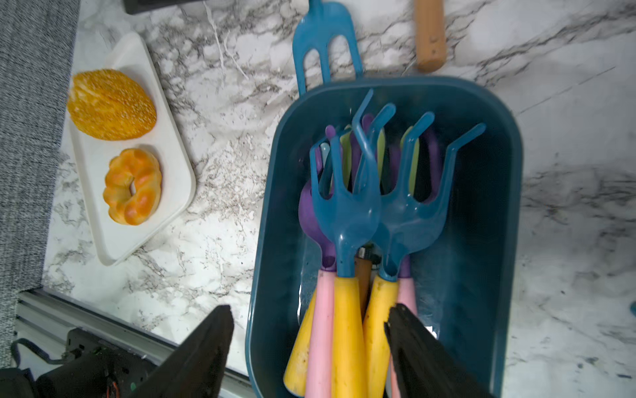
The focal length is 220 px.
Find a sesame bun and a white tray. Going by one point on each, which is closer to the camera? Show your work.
Sesame bun: pixel (110, 105), depth ≈ 31.7 cm
White tray: pixel (116, 247), depth ≈ 35.5 cm
Compare the depths: 31.7 < 35.5
Answer: sesame bun
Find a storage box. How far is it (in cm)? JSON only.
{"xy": [482, 241], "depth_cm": 15.1}
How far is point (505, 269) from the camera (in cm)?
12.5
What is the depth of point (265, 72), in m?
0.283
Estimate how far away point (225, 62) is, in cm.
31.0
